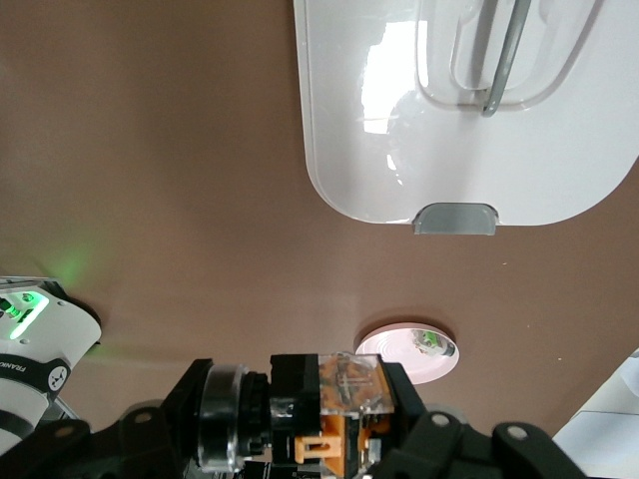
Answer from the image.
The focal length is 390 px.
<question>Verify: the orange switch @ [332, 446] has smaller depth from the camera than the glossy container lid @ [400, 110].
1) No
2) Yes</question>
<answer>2</answer>
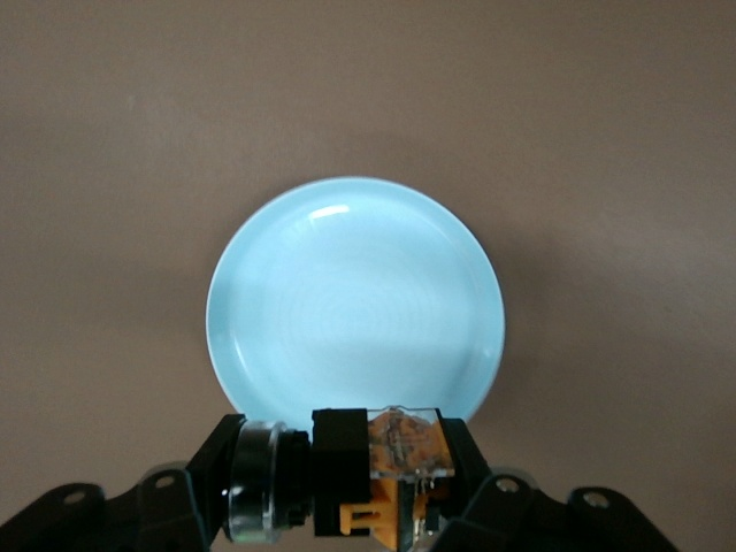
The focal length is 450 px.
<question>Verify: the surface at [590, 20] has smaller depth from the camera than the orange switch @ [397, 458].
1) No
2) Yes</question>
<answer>1</answer>
